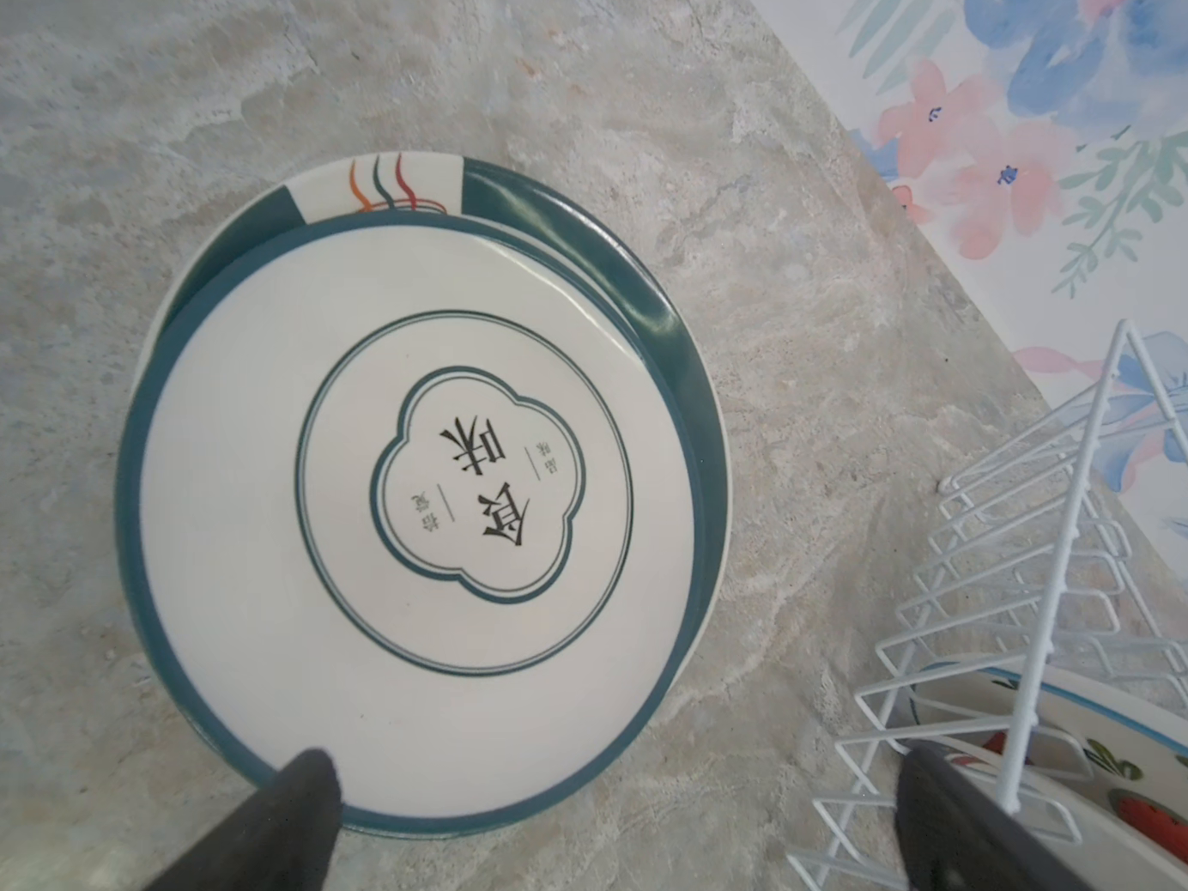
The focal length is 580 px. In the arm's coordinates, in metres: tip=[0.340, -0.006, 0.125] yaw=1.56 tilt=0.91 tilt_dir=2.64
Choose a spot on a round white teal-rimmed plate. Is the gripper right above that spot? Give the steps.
Round white teal-rimmed plate: pixel (415, 490)
Where the gripper would land: (454, 725)
Offset right in the picture ≈ -0.015 m
Offset up in the picture ≈ 0.064 m
Picture right, in the arm's axes = (cos(yaw), sin(yaw)) = (cos(1.56), sin(1.56)) = (0.011, 1.000)
Picture up, in the arm's axes = (-sin(yaw), cos(yaw)) = (-1.000, 0.011)
Move = offset right × picture right + offset up × picture up = -0.015 × (0.011, 1.000) + 0.064 × (-1.000, 0.011) = (-0.064, -0.014) m
New position = tip + move = (0.340, -0.006) + (-0.064, -0.014) = (0.276, -0.020) m
Length of the move = √((-0.064)² + (-0.014)²) = 0.066 m
Lined up (within 0.02 m)? 0.066 ≥ 0.02, so no
